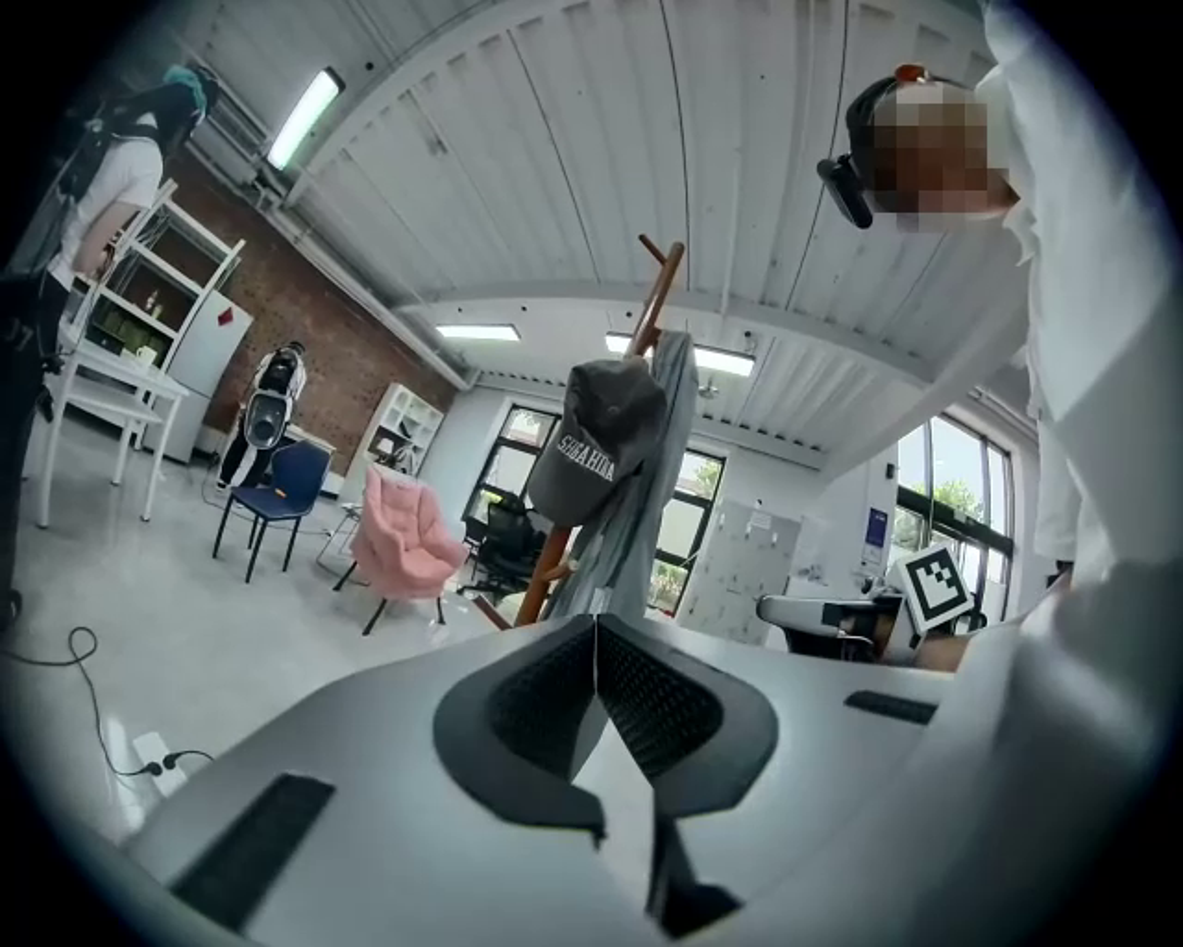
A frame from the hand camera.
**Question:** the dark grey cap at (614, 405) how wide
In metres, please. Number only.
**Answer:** 0.131

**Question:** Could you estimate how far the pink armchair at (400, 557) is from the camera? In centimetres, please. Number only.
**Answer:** 129.4

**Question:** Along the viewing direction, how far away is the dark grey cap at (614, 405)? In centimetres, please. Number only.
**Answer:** 37.0

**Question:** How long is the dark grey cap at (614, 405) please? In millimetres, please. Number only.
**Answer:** 258

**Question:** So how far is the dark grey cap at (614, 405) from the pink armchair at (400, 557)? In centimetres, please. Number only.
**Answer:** 150.8

